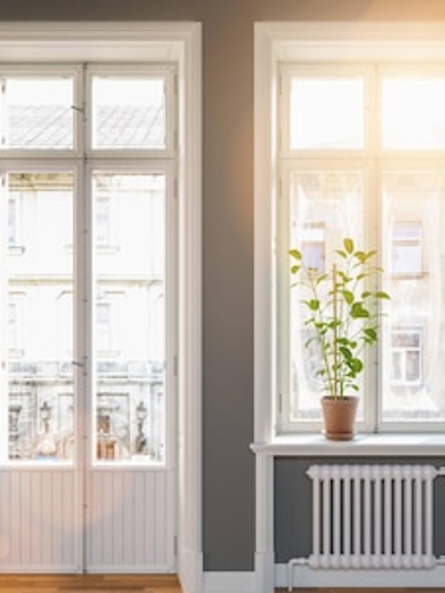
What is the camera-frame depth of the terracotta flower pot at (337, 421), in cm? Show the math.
Opposite edges: (339, 395), (339, 441)
Actual size parallel to the image plane ≈ 22.7 cm
Size in pixels = 441 - 395 = 46 px
Focal length ≈ 880 px
Distance from the camera = focal length · actual size / size in pixels = 880 · 22.7 / 46 = 434.3 cm
